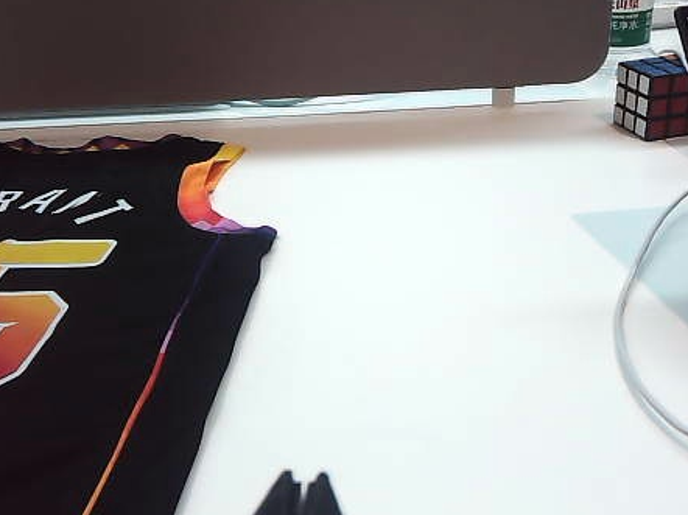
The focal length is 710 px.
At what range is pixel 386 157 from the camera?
62.1 cm

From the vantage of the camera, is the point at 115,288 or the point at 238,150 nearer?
the point at 115,288

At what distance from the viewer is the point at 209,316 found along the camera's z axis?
1.367ft

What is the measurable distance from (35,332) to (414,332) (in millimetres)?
219

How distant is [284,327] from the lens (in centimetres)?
40.8

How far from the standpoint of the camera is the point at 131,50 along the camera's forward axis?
0.708m

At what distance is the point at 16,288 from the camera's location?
0.470 m

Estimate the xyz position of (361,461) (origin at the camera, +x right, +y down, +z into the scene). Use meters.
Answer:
(0.008, 0.089, 0.315)

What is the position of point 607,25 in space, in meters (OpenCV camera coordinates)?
(0.250, -0.220, 0.654)

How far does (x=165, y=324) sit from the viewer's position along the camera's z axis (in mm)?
413

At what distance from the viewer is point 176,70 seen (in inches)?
28.19

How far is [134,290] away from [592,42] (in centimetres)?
48.2

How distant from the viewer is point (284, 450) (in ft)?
1.067

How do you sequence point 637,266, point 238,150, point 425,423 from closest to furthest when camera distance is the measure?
point 425,423, point 637,266, point 238,150

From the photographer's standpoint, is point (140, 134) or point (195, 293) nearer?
point (195, 293)

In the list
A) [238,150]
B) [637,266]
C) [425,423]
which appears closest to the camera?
[425,423]

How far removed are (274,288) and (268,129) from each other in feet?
0.989

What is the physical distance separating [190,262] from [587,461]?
286mm

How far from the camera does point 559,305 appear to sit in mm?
405

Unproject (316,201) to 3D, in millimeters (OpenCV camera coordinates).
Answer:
(-21, -44, 551)

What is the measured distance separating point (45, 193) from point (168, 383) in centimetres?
31.3

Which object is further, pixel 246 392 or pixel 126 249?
pixel 126 249

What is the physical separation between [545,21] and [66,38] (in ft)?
1.535
